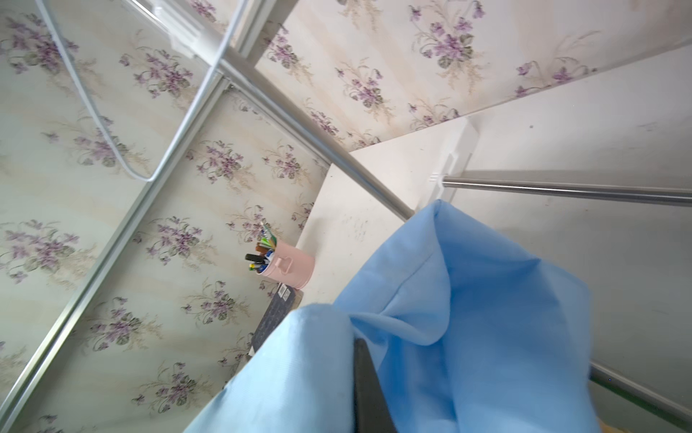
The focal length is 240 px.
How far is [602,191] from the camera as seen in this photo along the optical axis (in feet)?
0.87

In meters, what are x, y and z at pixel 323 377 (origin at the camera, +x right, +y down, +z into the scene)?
(-0.007, 0.043, 0.069)

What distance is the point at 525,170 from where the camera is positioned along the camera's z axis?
34.6cm

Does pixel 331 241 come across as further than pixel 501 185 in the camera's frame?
Yes

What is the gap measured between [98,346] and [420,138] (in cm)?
85.8

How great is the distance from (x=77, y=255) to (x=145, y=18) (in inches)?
21.42

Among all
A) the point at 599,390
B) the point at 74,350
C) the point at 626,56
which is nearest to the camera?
the point at 599,390

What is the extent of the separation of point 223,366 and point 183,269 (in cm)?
29.1

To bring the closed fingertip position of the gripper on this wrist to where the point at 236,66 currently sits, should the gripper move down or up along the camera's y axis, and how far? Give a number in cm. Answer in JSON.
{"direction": "up", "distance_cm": 18.0}

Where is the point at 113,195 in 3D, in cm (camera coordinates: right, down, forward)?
(-55.0, -4.3, 56.5)

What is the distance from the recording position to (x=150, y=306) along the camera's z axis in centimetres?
60.9

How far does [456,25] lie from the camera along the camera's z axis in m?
0.41

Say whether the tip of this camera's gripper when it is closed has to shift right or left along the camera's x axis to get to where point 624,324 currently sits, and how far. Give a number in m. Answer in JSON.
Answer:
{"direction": "right", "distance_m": 0.248}

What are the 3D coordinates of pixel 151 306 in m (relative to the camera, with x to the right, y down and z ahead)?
(-0.497, 0.214, 0.609)

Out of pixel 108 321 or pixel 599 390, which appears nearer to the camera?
pixel 599 390

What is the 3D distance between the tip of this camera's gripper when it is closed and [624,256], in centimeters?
30.5

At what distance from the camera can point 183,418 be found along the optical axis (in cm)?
64.9

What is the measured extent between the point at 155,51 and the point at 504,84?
2.639 feet

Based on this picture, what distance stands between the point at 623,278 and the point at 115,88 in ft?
3.07

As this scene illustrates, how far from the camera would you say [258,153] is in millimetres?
764

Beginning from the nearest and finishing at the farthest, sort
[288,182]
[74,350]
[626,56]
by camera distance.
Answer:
[626,56] < [74,350] < [288,182]

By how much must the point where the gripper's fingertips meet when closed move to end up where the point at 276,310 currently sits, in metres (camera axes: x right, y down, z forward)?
(-0.194, 0.189, 0.556)

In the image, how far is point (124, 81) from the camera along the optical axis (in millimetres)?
575

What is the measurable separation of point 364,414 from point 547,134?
0.43 m

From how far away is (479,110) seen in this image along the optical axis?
1.631 ft

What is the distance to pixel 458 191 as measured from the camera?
0.41 metres

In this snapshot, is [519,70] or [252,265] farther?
[252,265]
